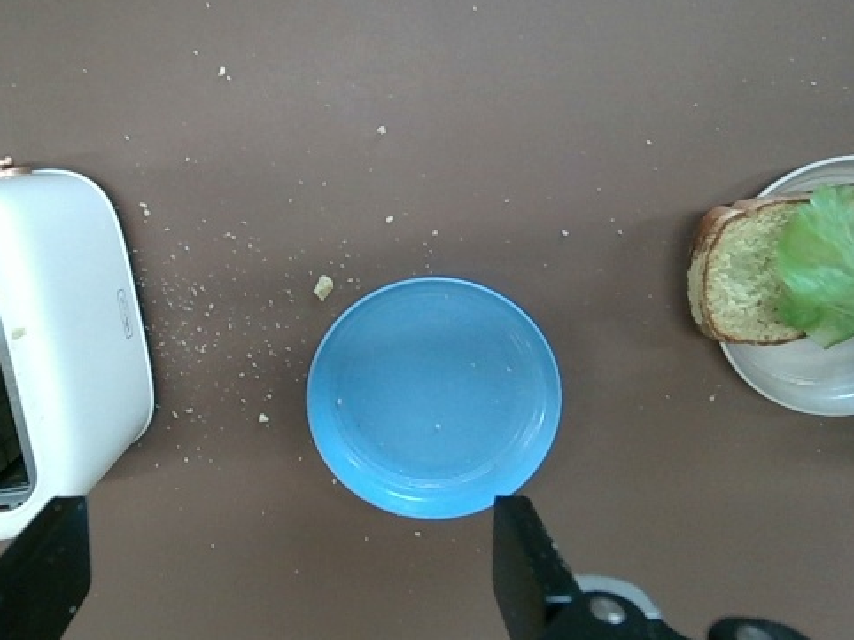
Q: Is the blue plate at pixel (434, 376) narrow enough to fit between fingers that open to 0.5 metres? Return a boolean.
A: true
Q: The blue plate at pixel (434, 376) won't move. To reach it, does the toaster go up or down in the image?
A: down
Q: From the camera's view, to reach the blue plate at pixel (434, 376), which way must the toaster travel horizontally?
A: right
